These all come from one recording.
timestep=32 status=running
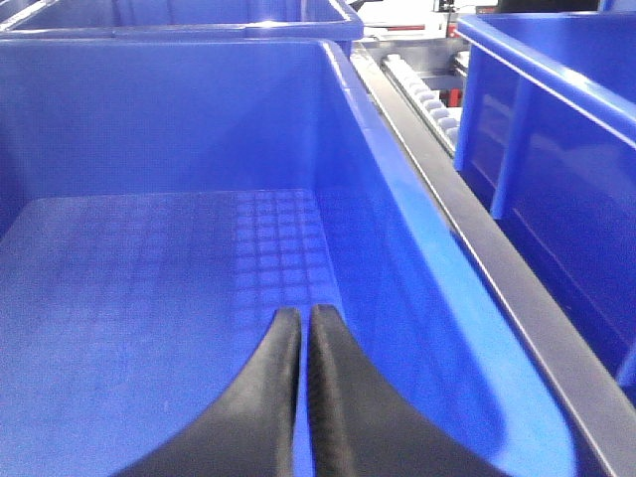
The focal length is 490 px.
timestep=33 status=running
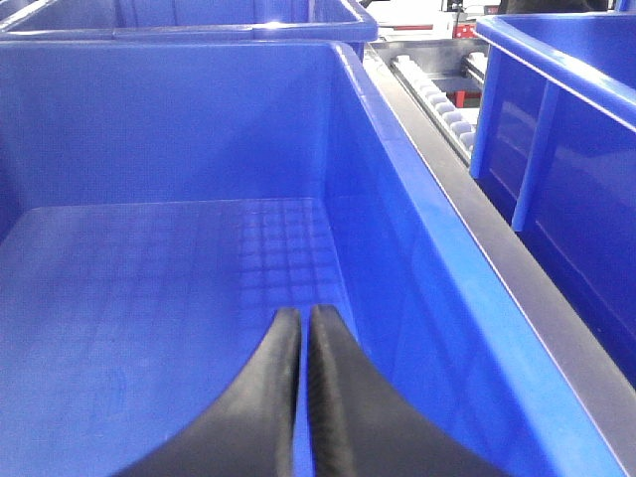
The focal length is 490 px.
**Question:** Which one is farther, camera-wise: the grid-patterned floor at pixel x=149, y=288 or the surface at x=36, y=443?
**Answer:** The grid-patterned floor at pixel x=149, y=288

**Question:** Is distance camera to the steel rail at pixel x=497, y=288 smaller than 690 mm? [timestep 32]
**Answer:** Yes

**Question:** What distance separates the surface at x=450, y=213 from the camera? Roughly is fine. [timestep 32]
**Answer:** 487 mm

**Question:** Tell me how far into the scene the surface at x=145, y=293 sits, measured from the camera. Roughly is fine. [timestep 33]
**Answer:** 396 mm

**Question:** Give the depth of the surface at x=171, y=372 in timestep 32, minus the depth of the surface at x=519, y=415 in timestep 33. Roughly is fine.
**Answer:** 205 mm

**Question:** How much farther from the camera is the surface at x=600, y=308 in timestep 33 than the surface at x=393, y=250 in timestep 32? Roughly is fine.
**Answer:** 125 mm

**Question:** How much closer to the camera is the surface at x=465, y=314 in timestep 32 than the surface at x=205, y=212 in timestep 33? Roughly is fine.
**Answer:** 328 mm

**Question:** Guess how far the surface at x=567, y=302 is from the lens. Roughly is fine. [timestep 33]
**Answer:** 372 mm

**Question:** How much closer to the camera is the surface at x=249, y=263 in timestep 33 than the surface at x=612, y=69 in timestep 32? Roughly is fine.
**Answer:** 124 mm

